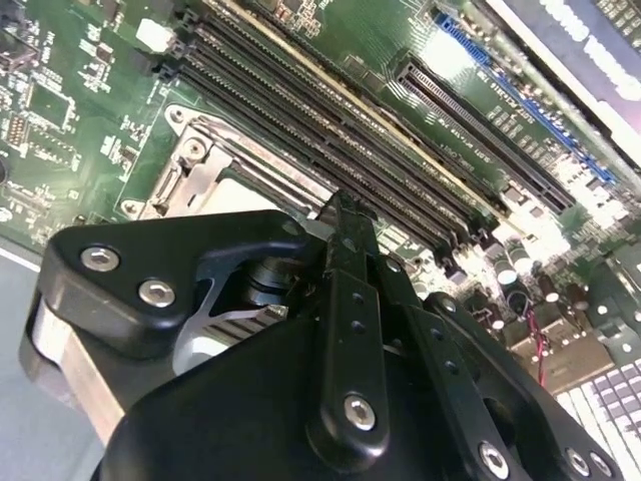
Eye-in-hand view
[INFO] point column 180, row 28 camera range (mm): 127
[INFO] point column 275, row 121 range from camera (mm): 156
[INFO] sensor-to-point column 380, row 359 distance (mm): 76
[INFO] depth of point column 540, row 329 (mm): 195
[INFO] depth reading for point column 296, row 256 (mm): 108
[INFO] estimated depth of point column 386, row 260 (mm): 126
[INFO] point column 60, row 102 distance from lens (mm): 159
